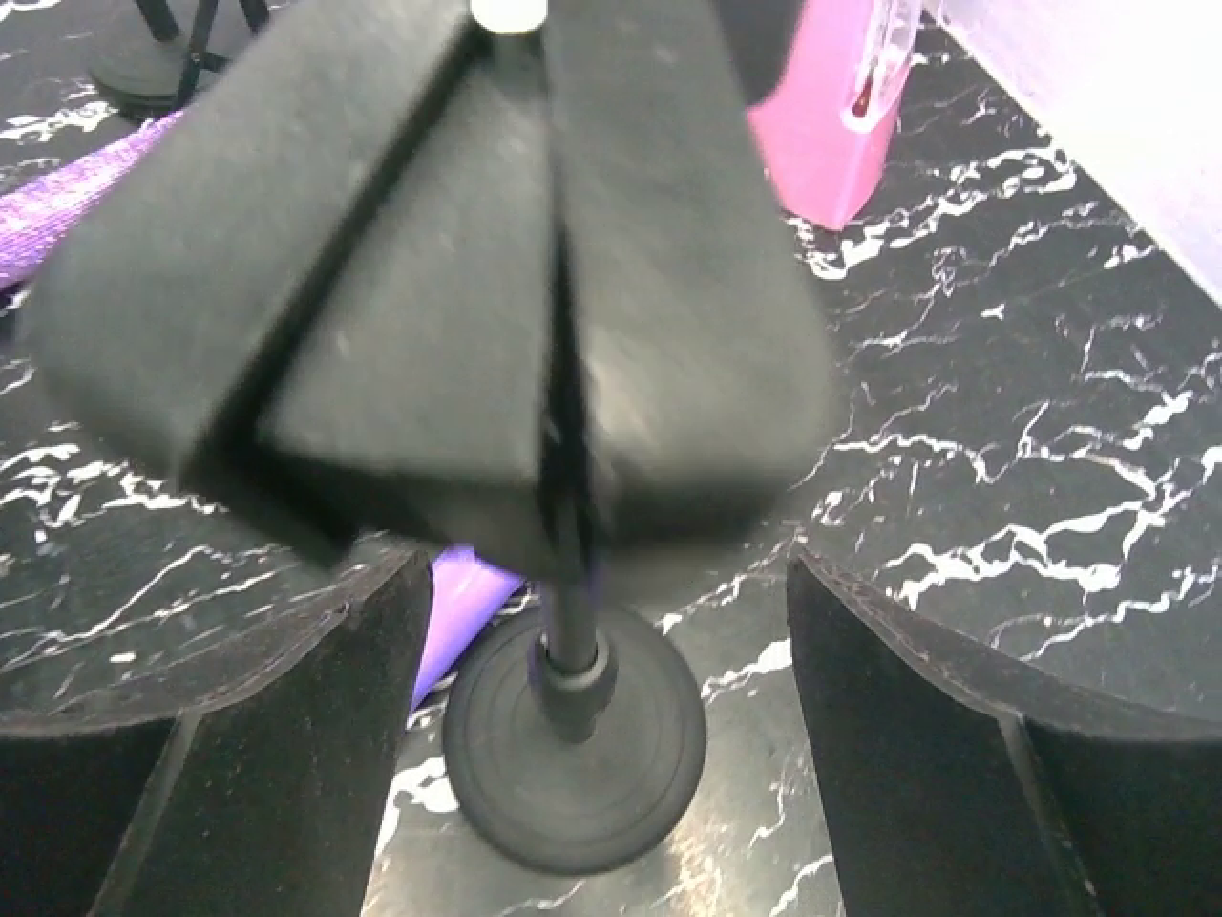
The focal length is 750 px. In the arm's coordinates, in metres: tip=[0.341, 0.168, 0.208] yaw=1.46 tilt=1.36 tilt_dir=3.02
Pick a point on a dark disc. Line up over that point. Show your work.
Dark disc: pixel (566, 810)
Where the gripper would land: (596, 637)
Error right in the image ~ -0.008 m
Error up in the image ~ -0.032 m
Image right, in the arm's axes = (cos(yaw), sin(yaw)) = (cos(1.46), sin(1.46)) = (0.111, 0.994)
Image up, in the arm's axes = (-sin(yaw), cos(yaw)) = (-0.994, 0.111)
Move = error right * image right + error up * image up = -0.008 * (0.111, 0.994) + (-0.032) * (-0.994, 0.111) = (0.031, -0.012) m
New position = tip + move = (0.341, 0.168) + (0.031, -0.012) = (0.372, 0.156) m
Distance to move = sqrt(0.031**2 + (-0.012)**2) = 0.033 m
Lined up already (within 0.02 m)? 0.033 >= 0.02, so no
